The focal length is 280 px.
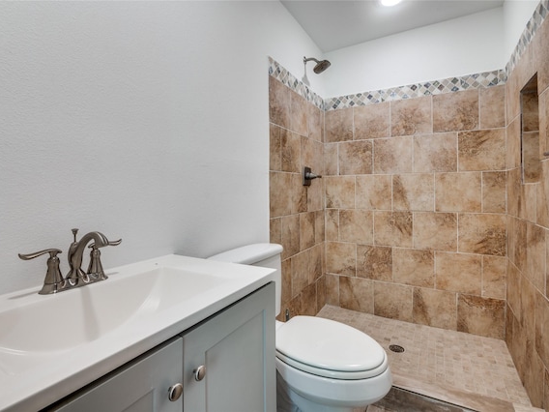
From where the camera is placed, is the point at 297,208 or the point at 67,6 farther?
the point at 297,208

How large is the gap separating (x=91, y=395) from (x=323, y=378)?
837 millimetres

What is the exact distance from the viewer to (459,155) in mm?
2082

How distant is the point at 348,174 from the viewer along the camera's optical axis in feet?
8.14

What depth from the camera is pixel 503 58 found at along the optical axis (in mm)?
1960

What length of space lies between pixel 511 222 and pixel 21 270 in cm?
248

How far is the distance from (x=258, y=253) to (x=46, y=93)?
923mm

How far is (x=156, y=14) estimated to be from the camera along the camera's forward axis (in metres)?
1.05

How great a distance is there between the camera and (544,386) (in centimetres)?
124

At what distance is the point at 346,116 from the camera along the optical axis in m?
2.47

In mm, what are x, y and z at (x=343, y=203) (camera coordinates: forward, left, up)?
(2511, -626, 22)

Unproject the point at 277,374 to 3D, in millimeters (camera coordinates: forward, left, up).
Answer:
(1170, -15, -709)

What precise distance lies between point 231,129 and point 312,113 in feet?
3.67

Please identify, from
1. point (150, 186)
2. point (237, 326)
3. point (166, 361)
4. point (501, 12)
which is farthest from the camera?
point (501, 12)

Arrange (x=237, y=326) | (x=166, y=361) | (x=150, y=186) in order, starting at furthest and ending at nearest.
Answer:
(x=150, y=186), (x=237, y=326), (x=166, y=361)

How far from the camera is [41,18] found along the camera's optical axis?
2.44ft

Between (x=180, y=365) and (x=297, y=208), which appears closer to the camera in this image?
(x=180, y=365)

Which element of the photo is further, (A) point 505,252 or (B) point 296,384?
(A) point 505,252

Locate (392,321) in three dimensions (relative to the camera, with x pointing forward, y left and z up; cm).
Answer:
(230, -98, -96)

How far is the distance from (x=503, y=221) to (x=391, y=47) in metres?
1.60

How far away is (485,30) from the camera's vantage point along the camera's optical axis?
2.01 m

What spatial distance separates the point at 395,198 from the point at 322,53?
1.48m

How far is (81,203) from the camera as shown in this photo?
0.83 meters
